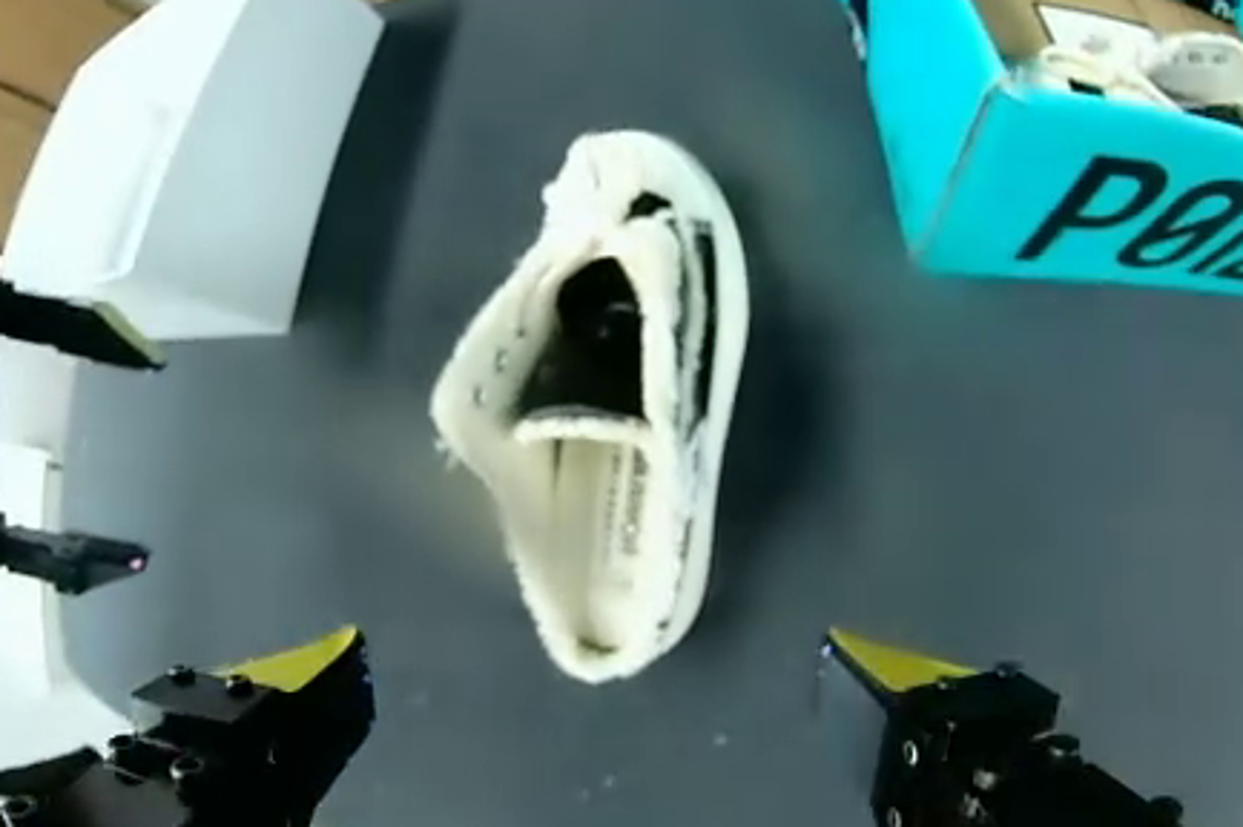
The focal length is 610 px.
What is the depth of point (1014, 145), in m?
0.154
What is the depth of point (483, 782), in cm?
30.6
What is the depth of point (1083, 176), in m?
0.156
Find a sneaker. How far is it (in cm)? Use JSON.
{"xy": [598, 412], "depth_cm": 23.1}
